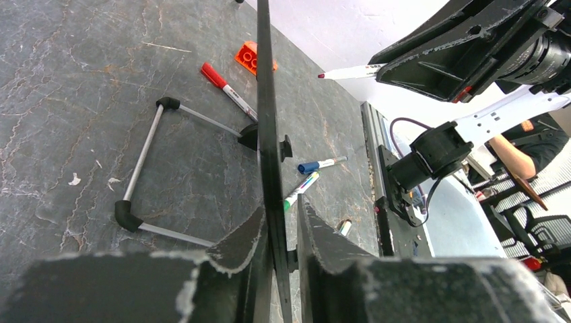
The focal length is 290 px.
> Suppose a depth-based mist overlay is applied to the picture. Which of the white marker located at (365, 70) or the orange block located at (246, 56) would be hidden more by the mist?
the orange block
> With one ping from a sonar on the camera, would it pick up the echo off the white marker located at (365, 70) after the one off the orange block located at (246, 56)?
no
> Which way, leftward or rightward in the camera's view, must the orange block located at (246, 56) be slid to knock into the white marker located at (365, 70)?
rightward
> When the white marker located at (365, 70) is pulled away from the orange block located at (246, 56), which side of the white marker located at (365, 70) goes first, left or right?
right
